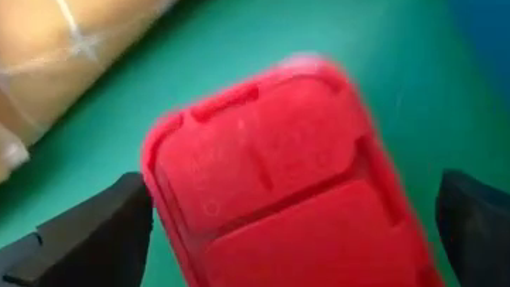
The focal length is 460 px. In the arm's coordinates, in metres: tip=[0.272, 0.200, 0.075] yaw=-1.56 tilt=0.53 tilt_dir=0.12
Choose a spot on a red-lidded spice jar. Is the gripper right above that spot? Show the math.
Red-lidded spice jar: pixel (288, 232)
Going straight down, the gripper lands at: (294, 196)
Error right in the picture ≈ -0.002 m
Error up in the picture ≈ -0.007 m
Picture right, in the arm's axes = (cos(yaw), sin(yaw)) = (cos(-1.56), sin(-1.56)) = (0.011, -1.000)
Picture up, in the arm's axes = (-sin(yaw), cos(yaw)) = (1.000, 0.011)
Move = error right × picture right + error up × picture up = -0.002 × (0.011, -1.000) + (-0.007) × (1.000, 0.011) = (-0.007, 0.002) m
Goal = tip + move = (0.272, 0.200) + (-0.007, 0.002) = (0.265, 0.202) m
Distance to move = √((-0.007)² + 0.002²) = 0.007 m
Lined up (within 0.02 m)? 0.007 < 0.02, so yes
